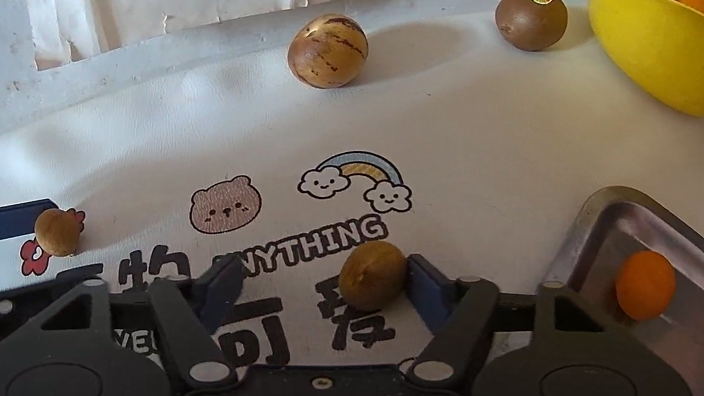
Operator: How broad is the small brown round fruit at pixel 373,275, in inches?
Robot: It's about 1.0 in across.
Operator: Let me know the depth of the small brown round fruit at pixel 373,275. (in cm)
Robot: The depth is 14.4 cm.
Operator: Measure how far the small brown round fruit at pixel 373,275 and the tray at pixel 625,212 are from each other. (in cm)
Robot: My estimate is 14.7 cm.
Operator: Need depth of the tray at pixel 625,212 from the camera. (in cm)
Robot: The tray at pixel 625,212 sits about 15.9 cm away.
